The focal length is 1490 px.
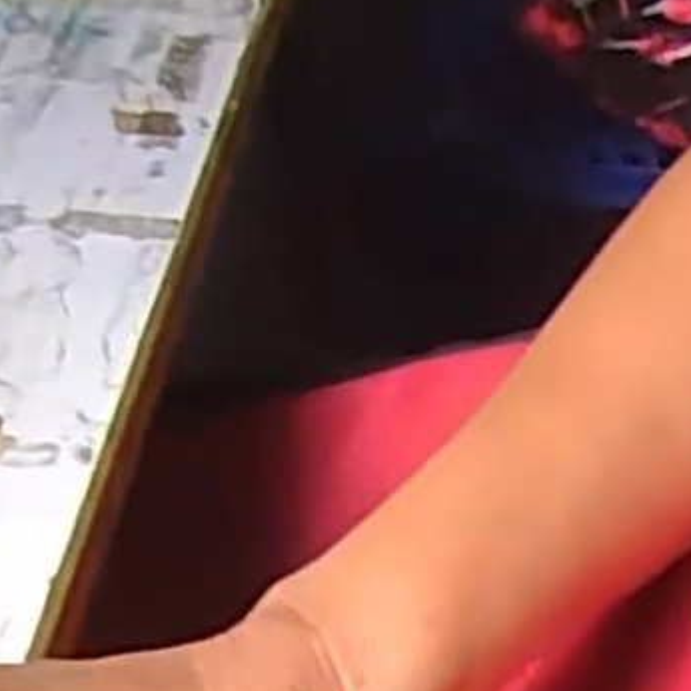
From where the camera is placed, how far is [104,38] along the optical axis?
0.54 m

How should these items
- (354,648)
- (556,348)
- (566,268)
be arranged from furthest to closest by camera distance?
(566,268)
(556,348)
(354,648)

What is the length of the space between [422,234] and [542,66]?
0.12 meters

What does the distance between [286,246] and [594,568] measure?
536 mm

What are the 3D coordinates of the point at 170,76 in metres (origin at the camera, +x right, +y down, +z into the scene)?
(-0.061, -0.092, 0.524)

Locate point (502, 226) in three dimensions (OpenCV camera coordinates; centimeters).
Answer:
(8.6, -6.5, 83.1)

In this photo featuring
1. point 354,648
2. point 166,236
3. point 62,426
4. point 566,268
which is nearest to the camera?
point 354,648

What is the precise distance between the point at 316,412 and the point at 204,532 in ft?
0.17

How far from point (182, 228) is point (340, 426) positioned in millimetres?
80

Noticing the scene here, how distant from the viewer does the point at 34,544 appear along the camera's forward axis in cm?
38.2

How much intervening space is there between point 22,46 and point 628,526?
0.32 metres

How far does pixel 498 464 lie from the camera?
0.32 meters

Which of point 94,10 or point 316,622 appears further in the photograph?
point 94,10

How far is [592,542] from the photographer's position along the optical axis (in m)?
0.30

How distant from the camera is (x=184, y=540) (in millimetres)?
481

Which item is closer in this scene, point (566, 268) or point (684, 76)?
point (684, 76)

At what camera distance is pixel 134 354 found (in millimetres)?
429

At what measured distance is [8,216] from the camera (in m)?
0.47

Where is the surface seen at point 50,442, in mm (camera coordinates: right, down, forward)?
(-81, 27, 407)

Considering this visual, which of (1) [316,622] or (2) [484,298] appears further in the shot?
(2) [484,298]

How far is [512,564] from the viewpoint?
0.30m

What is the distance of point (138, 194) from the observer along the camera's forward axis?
0.48 meters

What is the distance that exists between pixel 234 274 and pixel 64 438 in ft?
1.41
